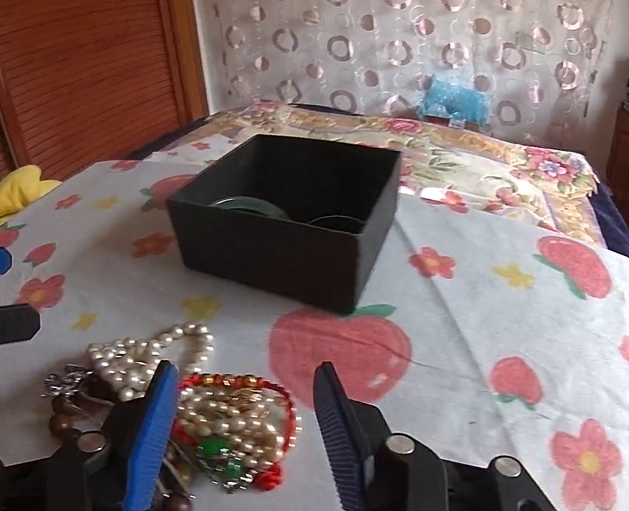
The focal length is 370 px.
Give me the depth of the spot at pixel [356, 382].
roughly 18.3 cm
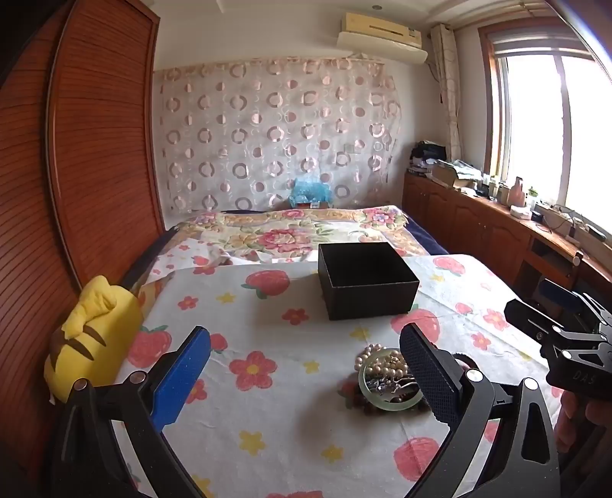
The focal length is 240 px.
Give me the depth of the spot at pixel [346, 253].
roughly 40.4 cm
